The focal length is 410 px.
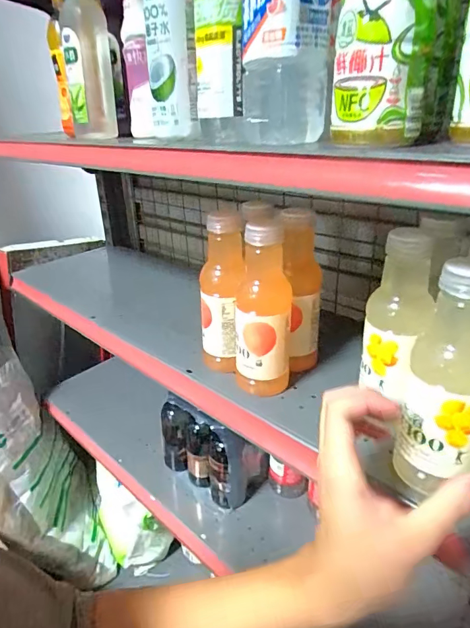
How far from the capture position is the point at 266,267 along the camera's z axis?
1.429ft

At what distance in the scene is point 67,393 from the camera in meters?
1.007

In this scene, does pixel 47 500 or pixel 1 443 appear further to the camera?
pixel 47 500

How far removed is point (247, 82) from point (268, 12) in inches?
2.49

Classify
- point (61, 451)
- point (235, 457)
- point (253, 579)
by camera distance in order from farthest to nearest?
point (61, 451) > point (235, 457) > point (253, 579)

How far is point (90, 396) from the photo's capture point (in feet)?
3.271

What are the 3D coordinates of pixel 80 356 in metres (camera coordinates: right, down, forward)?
(-0.442, 0.121, 1.152)

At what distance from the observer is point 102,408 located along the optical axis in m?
0.975

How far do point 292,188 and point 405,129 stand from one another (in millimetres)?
90

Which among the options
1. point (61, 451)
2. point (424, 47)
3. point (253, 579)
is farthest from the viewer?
point (61, 451)

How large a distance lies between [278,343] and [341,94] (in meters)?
0.254

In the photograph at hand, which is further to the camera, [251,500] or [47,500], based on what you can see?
[47,500]

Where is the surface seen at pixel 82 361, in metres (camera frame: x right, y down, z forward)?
(-0.439, 0.135, 1.159)

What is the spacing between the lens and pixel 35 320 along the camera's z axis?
42.61 inches

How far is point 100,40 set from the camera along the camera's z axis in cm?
56.9

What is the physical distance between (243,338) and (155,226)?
67.3cm

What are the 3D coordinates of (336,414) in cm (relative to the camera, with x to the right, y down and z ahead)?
(7.2, 7.1, 30.1)

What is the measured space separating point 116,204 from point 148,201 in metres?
0.082

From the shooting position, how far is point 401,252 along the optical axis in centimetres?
39.0

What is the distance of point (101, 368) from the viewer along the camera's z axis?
1.077m

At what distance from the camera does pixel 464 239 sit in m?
0.362

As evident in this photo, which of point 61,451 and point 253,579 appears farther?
point 61,451

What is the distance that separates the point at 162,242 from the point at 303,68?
0.751m
